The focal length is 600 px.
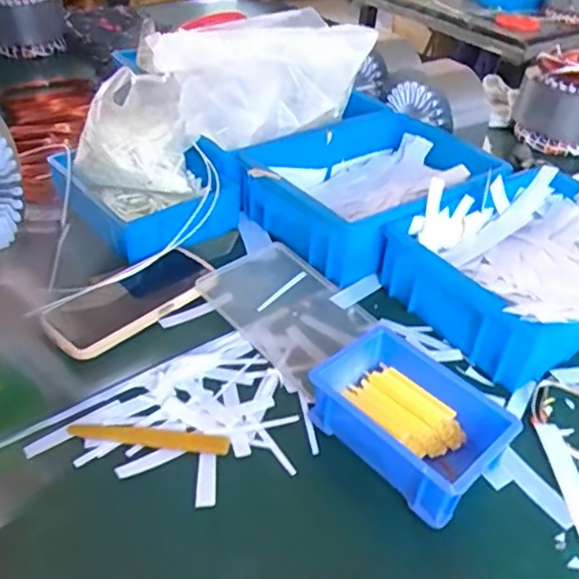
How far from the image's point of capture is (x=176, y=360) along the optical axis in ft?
1.81

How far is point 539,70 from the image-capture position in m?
0.95

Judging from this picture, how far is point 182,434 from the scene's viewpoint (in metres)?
0.50

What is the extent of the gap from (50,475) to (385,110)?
2.089 feet

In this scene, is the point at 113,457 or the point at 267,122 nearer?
the point at 113,457

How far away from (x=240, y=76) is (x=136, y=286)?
271mm

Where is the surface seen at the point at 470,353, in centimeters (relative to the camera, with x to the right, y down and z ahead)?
(17.6, 6.2, 58.1)

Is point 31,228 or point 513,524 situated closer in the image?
point 513,524

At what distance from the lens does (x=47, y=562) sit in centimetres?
41.8

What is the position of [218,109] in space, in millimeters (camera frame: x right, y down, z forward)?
(-83, -211, 693)

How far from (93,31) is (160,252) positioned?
2.654 ft

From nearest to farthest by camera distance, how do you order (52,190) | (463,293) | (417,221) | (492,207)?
(463,293), (417,221), (492,207), (52,190)

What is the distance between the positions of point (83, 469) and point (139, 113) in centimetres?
41.4

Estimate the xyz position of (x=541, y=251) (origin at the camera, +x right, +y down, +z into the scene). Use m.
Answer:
(0.253, -0.039, 0.597)

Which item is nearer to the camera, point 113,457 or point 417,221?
point 113,457

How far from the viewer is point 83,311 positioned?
1.984ft

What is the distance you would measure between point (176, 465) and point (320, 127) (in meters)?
0.47

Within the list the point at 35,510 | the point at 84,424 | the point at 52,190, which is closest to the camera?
the point at 35,510

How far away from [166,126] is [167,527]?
0.45 meters

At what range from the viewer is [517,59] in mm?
1279

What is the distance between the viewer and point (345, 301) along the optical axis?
0.63m

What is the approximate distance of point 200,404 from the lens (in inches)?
20.83

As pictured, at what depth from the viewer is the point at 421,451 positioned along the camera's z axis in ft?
1.59
